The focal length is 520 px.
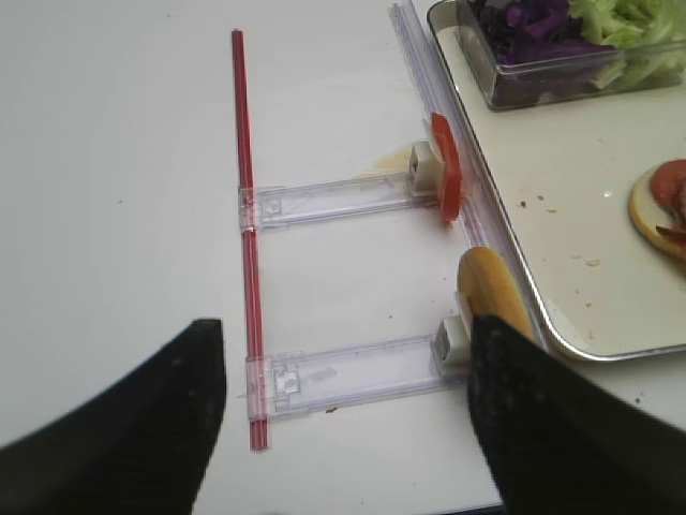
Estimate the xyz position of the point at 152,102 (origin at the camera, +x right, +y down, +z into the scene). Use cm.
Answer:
(-17.4, -11.9, 48.0)

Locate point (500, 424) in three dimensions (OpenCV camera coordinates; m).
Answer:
(0.030, 0.036, 0.100)

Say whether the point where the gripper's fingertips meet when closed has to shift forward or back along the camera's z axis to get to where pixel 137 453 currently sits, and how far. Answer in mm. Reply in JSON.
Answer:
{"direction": "back", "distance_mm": 47}

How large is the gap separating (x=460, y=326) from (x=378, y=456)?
0.293ft

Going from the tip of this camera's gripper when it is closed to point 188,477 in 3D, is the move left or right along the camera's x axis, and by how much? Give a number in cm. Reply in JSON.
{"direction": "left", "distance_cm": 2.9}

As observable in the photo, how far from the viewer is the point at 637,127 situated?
0.439m

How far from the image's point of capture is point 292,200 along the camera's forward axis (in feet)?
1.355

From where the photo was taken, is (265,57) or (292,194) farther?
(265,57)

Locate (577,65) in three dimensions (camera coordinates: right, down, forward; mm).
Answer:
(190, -136, 431)

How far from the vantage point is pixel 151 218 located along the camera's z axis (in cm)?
40.8

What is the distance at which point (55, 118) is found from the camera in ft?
1.552

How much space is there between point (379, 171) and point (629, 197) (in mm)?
189

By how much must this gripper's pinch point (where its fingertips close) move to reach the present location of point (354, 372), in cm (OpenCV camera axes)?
(0.5, 6.1, 21.4)

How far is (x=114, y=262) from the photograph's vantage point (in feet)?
1.270

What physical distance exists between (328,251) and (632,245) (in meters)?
0.217

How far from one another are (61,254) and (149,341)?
0.106m

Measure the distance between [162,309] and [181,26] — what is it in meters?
0.321

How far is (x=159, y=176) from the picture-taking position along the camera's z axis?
16.97 inches

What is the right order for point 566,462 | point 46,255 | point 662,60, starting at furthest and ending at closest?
1. point 662,60
2. point 46,255
3. point 566,462

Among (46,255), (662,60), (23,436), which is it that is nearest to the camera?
(23,436)

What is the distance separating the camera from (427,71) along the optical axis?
1.610 feet

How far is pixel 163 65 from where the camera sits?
50.8 centimetres

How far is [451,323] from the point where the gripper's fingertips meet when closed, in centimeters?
19.6

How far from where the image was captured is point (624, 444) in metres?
0.067

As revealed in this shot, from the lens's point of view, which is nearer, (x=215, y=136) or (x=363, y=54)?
(x=215, y=136)

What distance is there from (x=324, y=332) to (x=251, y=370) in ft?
0.173

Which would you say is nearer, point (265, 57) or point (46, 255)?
point (46, 255)
